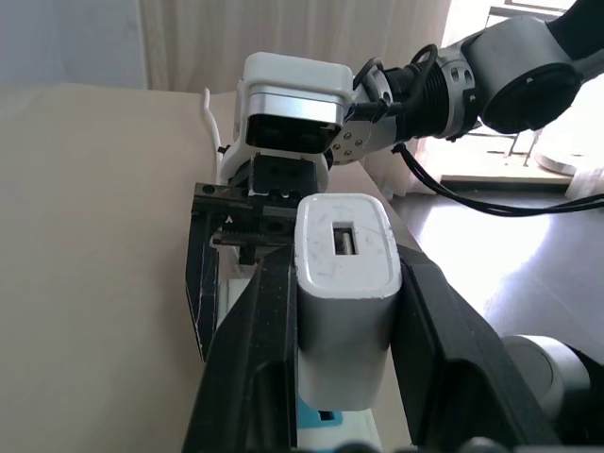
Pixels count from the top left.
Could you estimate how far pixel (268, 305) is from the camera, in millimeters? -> Approx. 68 mm.
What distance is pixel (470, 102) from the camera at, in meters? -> Approx. 0.261 m.
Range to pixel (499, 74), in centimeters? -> Approx. 24.8 cm.
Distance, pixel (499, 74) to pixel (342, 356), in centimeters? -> Approx. 24.5 cm.
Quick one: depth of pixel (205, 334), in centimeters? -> Approx. 15.1 cm.
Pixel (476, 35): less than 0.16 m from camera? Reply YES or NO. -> NO.
